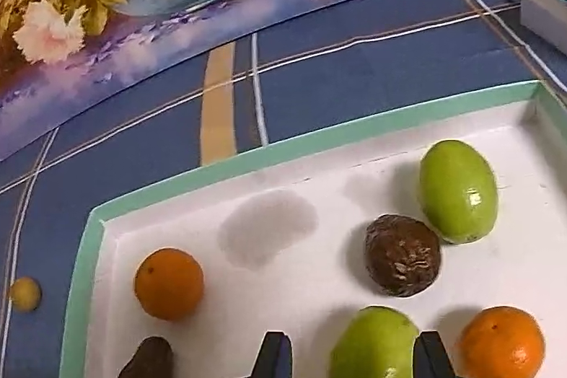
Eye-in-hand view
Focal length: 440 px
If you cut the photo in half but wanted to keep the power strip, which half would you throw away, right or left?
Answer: Left
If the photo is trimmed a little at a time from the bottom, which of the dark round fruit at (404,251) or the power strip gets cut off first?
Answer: The dark round fruit
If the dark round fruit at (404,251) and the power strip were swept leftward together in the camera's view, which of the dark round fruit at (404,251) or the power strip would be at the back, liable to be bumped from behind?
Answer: The power strip
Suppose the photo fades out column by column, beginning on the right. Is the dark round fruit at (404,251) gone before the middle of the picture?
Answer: Yes
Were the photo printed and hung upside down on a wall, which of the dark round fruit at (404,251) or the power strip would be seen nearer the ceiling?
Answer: The dark round fruit
